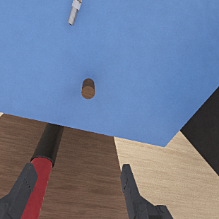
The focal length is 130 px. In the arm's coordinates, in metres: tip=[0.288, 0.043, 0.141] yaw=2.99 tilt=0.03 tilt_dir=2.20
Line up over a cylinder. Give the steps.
Cylinder: pixel (88, 88)
Spot straight below the gripper: (85, 93)
Offset right in the picture ≈ 0.007 m
Offset up in the picture ≈ 0.011 m
Picture right, in the arm's axes = (cos(yaw), sin(yaw)) = (cos(2.99), sin(2.99)) = (-0.989, 0.151)
Picture up, in the arm's axes = (-sin(yaw), cos(yaw)) = (-0.151, -0.989)
Move = offset right · picture right + offset up · picture up = 0.007 · (-0.989, 0.151) + 0.011 · (-0.151, -0.989) = (-0.009, -0.010) m
Goal = tip + move = (0.288, 0.043) + (-0.009, -0.010) = (0.279, 0.033) m
Length of the move = √((-0.009)² + (-0.010)²) = 0.013 m
Lined up before moving (within 0.02 m)? 0.013 < 0.02, so yes
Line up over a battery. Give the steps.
Battery: pixel (75, 7)
Spot straight below the gripper: (85, 93)
Offset right in the picture ≈ -0.013 m
Offset up in the picture ≈ 0.145 m
Picture right, in the arm's axes = (cos(yaw), sin(yaw)) = (cos(2.99), sin(2.99)) = (-0.989, 0.151)
Picture up, in the arm's axes = (-sin(yaw), cos(yaw)) = (-0.151, -0.989)
Move = offset right · picture right + offset up · picture up = -0.013 · (-0.989, 0.151) + 0.145 · (-0.151, -0.989) = (-0.009, -0.145) m
Goal = tip + move = (0.288, 0.043) + (-0.009, -0.145) = (0.279, -0.102) m
Length of the move = √((-0.009)² + (-0.145)²) = 0.145 m
Lined up before moving (within 0.02 m)? 0.145 ≥ 0.02, so no
